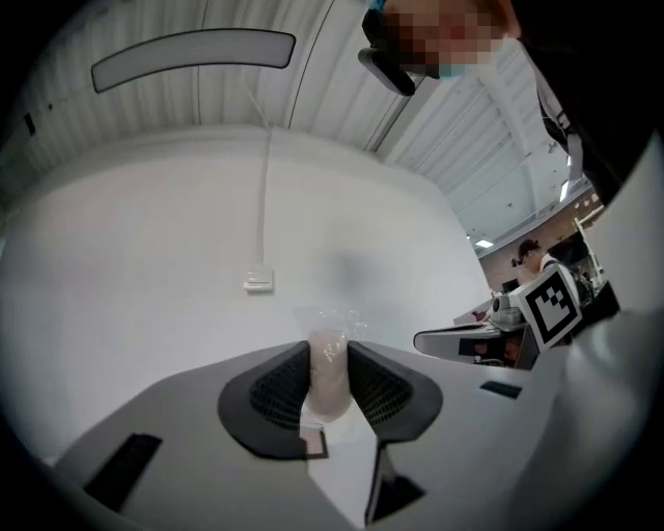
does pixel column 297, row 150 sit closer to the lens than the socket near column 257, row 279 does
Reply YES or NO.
NO.
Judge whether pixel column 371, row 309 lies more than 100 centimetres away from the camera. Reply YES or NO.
NO.
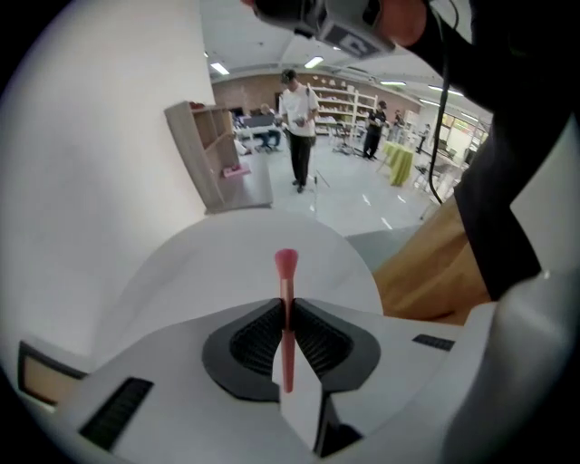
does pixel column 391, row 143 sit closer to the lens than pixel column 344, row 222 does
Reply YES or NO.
NO.
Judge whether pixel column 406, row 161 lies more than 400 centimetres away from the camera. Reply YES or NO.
NO.
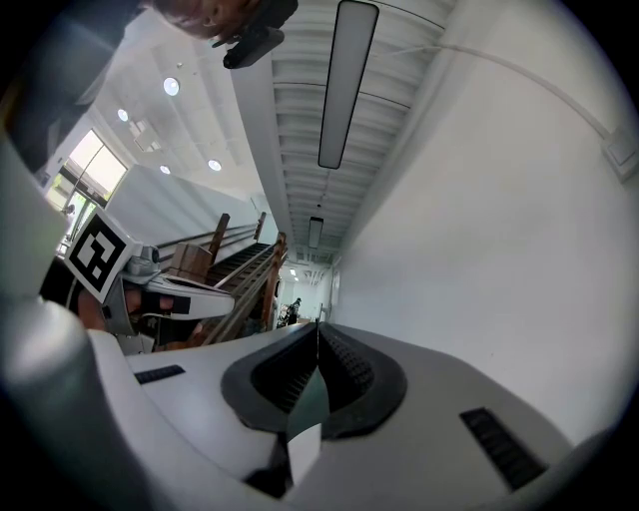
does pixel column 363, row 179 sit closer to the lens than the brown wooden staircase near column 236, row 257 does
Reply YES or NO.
YES.
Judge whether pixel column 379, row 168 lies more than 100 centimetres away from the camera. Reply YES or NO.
YES.
